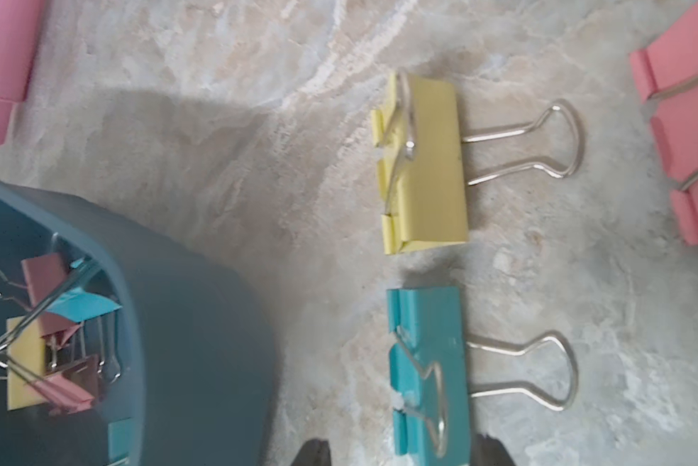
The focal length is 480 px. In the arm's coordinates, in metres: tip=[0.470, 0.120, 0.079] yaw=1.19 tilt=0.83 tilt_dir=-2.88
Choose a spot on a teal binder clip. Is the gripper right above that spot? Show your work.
Teal binder clip: pixel (431, 420)
Where the gripper would land: (514, 396)
Offset right in the picture ~ -0.020 m
Offset up in the picture ~ -0.006 m
Picture right, in the arm's axes = (cos(yaw), sin(yaw)) = (cos(1.19), sin(1.19)) = (0.372, 0.928)
Picture up, in the arm's axes = (-sin(yaw), cos(yaw)) = (-0.928, 0.372)
Move = offset right * picture right + offset up * picture up = -0.020 * (0.372, 0.928) + (-0.006) * (-0.928, 0.372) = (-0.002, -0.021) m
Target = tip + move = (0.470, 0.120) + (-0.002, -0.021) = (0.468, 0.099) m
Length of the move = sqrt((-0.002)**2 + (-0.021)**2) = 0.021 m
Lined up (within 0.02 m)? 0.021 >= 0.02, so no
